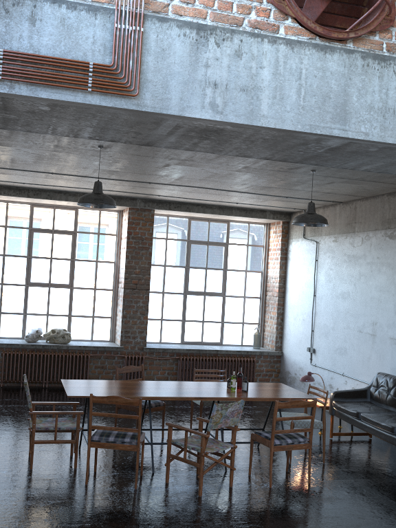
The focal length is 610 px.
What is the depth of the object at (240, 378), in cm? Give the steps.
Edges: (240, 368), (239, 390)
Real size ≈ 28.1 cm
Size in the image = √((240 − 239)² + (390 − 368)²) = 22 px
Depth = focal length × real size / size in the image = 610 × 28.1 / 22 = 779.1 cm
